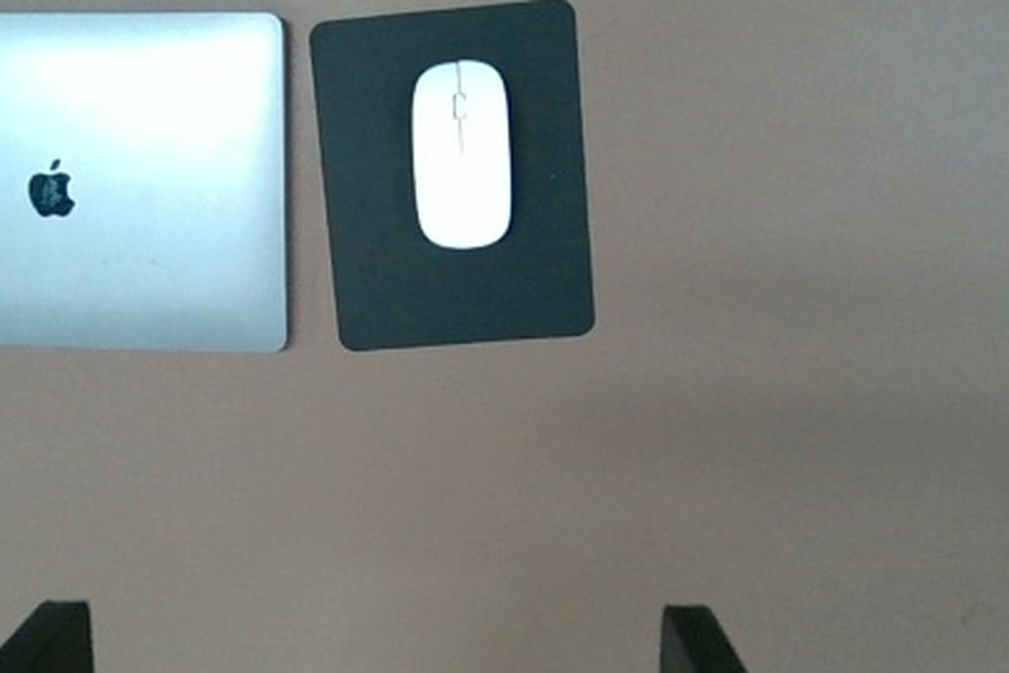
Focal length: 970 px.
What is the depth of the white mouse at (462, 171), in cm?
59.5
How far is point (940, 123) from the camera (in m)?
0.586
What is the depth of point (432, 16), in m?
0.594
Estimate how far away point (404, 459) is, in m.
0.636
